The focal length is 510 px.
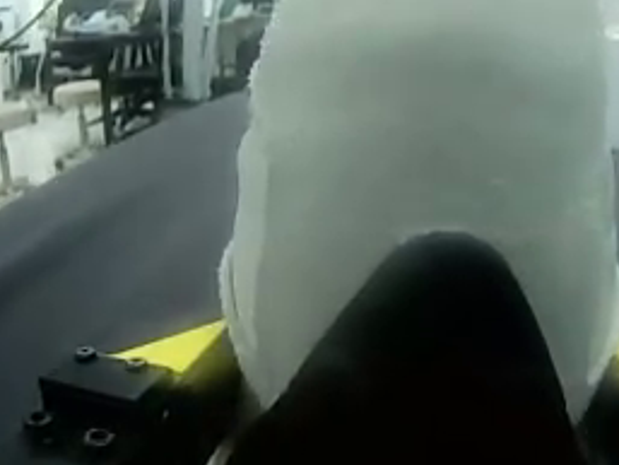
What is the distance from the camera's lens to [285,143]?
0.076m

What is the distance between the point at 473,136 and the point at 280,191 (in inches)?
1.18

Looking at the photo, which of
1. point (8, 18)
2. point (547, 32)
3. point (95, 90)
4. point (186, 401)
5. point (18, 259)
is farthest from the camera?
point (8, 18)

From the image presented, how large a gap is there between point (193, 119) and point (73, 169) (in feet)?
0.533

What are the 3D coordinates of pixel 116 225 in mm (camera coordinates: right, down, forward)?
(-98, -1, 247)

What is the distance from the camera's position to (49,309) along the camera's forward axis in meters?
0.177

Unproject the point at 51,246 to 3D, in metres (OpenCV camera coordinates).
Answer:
(-0.124, 0.011, 0.222)

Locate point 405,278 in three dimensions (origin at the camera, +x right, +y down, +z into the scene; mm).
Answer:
(13, 6, 67)

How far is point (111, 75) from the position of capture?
2215 mm

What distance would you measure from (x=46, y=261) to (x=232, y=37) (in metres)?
4.054

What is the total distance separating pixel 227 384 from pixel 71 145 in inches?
128.88

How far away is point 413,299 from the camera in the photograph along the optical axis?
66 mm

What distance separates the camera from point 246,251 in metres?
0.086

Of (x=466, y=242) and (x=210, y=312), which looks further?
(x=210, y=312)

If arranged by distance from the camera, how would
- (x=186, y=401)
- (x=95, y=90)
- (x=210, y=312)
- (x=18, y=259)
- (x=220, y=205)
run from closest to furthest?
(x=186, y=401), (x=210, y=312), (x=18, y=259), (x=220, y=205), (x=95, y=90)

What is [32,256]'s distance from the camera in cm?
21.3

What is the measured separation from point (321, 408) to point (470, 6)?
0.058 meters

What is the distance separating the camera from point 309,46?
71mm

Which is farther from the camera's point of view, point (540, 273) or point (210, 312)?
point (210, 312)

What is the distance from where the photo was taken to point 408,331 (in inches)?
2.55

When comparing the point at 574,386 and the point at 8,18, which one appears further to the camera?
the point at 8,18

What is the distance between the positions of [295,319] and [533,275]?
37 millimetres

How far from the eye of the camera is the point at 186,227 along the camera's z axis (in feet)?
0.808
